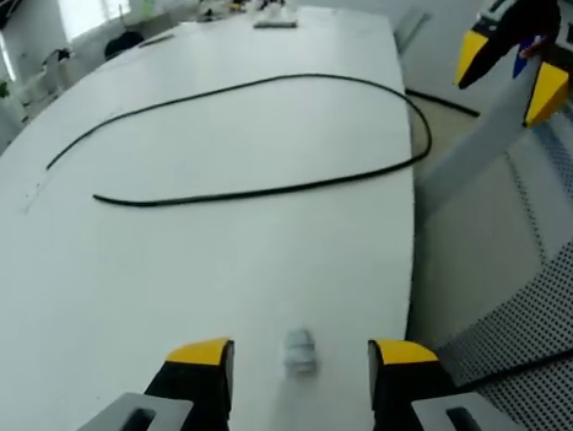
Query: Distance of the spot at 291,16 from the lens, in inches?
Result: approx. 38.6 in
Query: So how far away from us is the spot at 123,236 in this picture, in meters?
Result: approx. 0.245 m
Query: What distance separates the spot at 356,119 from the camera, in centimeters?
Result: approx. 36.0 cm
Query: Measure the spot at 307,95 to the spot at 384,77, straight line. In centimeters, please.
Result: approx. 20.8 cm
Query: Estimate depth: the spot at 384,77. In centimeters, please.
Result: approx. 47.6 cm
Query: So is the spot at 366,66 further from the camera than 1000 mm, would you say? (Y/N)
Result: N
